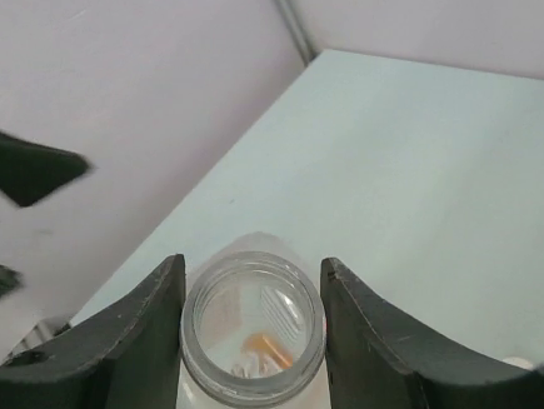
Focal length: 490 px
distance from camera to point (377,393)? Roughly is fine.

0.08 m

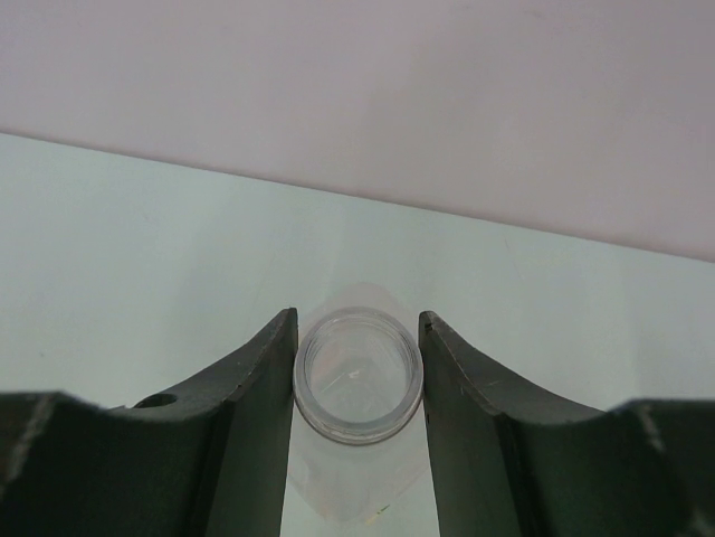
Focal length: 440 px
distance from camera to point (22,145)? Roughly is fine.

0.50 m

